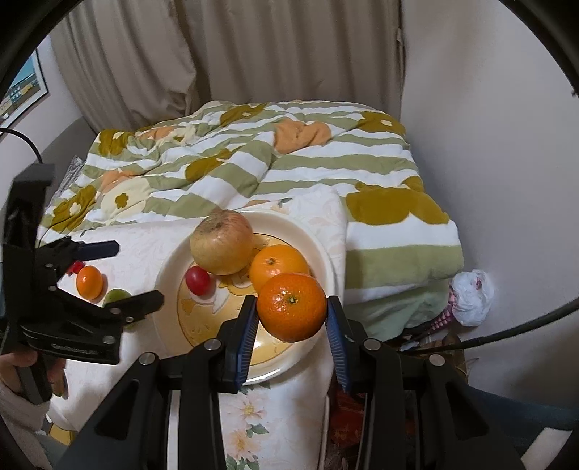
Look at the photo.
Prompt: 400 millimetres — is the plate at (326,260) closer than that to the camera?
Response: yes

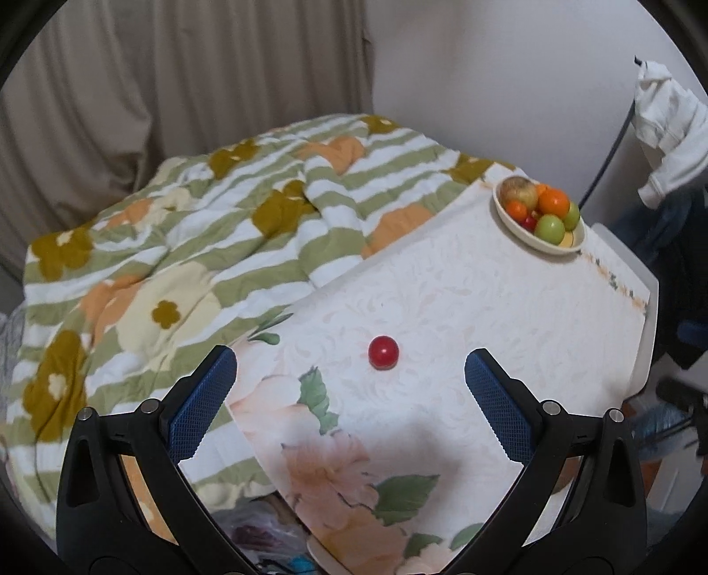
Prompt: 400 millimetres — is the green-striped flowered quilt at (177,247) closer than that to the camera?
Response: no

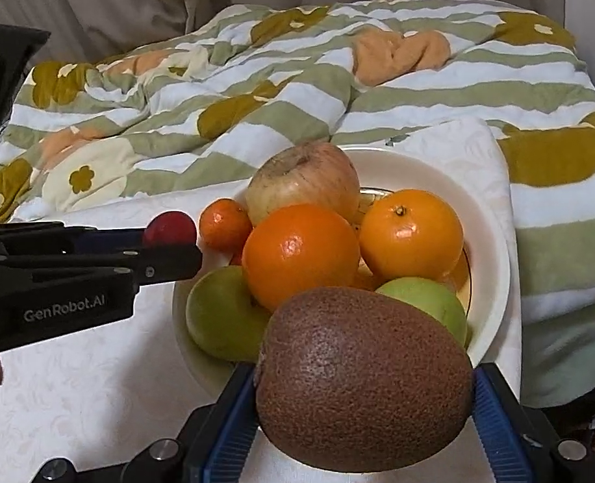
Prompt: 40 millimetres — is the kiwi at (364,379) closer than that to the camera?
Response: no

